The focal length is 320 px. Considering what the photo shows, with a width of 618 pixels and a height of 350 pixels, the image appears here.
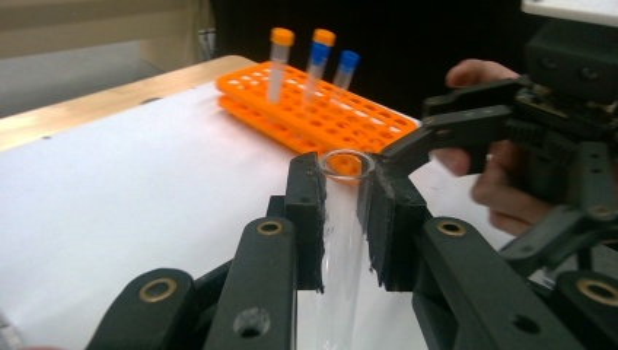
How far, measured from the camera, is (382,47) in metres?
1.051

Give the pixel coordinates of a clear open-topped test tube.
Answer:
(343, 239)

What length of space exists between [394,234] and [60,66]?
2.343 m

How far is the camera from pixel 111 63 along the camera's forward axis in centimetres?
193.9

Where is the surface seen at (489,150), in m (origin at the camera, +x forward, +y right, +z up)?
(0.200, 0.115, 0.015)

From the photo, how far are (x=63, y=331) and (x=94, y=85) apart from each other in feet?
6.265

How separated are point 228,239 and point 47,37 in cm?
146.6

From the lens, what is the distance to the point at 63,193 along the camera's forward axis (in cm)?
28.4

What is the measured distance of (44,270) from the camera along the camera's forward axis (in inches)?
8.94

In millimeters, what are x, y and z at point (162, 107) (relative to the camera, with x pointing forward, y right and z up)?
(424, -195, 90)

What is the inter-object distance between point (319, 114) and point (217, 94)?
0.615 feet

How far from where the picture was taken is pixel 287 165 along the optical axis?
1.208 feet

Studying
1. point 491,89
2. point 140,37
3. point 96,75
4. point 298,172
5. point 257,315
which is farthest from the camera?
point 96,75

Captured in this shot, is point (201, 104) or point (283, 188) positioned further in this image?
point (201, 104)

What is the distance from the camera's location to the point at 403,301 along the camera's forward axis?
0.256 metres

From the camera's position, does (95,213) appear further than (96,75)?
No

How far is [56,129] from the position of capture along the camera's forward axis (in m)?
0.383

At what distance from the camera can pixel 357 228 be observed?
9.3 cm
